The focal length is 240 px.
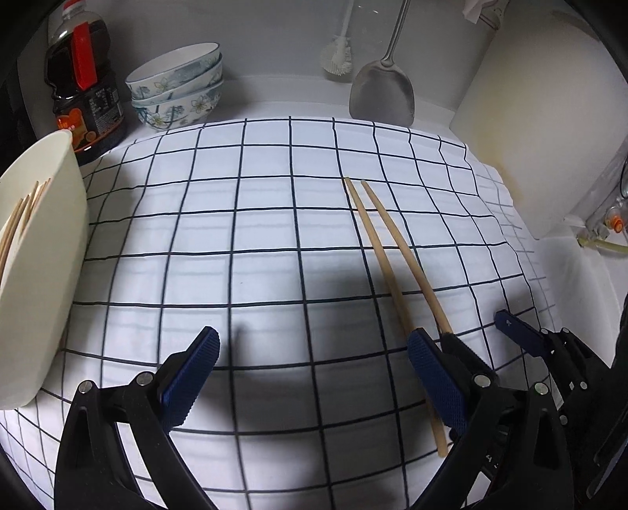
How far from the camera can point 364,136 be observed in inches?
9.30

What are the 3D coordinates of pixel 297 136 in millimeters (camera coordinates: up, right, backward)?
(127, -17, -220)

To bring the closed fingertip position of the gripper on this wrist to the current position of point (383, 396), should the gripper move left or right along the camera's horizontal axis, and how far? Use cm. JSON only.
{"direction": "right", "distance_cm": 4.2}

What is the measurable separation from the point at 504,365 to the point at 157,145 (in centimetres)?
38.8

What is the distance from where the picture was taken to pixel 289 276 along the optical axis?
0.517 feet

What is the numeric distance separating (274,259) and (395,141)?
0.200 metres

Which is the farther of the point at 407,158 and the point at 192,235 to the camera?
the point at 407,158

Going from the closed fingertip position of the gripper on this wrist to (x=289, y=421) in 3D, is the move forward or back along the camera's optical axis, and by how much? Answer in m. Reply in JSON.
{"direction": "back", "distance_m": 0.019}

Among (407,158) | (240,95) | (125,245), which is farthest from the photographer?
(240,95)

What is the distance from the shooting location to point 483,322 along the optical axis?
0.160 meters

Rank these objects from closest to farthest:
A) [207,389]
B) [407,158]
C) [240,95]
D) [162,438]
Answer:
1. [162,438]
2. [207,389]
3. [407,158]
4. [240,95]

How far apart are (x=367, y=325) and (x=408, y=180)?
0.166 m

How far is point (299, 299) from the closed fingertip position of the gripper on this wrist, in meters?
0.025

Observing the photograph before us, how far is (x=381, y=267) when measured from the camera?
172mm

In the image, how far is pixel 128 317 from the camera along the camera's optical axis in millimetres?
123

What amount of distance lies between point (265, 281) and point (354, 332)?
0.065m

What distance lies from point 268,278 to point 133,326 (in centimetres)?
10.0

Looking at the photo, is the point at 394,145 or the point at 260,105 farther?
the point at 260,105

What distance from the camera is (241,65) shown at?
0.801ft

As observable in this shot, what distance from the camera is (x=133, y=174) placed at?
0.592ft

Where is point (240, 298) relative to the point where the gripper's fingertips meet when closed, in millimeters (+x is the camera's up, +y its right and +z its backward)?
(12, -46, -14)

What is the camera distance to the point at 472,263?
0.188 metres

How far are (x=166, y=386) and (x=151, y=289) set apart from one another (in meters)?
0.099

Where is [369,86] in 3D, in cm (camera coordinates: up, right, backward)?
(21.0, 6.6, -22.5)

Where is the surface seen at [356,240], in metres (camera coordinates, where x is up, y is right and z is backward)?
(0.017, 0.032, -0.181)

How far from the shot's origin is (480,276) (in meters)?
0.182

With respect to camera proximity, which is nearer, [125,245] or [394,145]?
[125,245]
